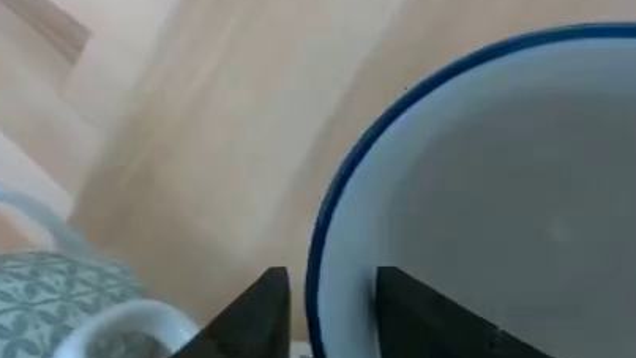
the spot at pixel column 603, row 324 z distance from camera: 13.2 cm
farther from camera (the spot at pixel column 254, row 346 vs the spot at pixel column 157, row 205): The spot at pixel column 157, row 205
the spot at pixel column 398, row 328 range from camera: 8.8 cm
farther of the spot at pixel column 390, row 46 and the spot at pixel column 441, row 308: The spot at pixel column 390, row 46
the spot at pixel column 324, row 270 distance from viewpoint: 9.5 cm
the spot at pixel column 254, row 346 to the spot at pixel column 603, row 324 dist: 10.4 cm
